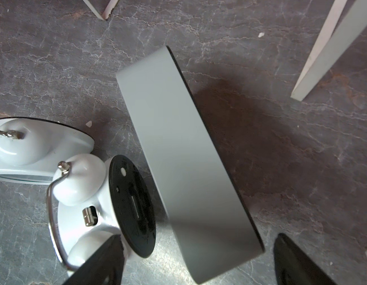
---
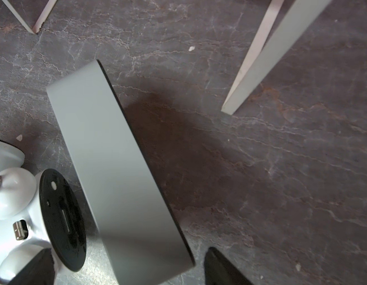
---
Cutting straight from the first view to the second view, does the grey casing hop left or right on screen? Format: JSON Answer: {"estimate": "left"}
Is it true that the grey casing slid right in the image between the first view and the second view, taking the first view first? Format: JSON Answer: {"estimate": "no"}
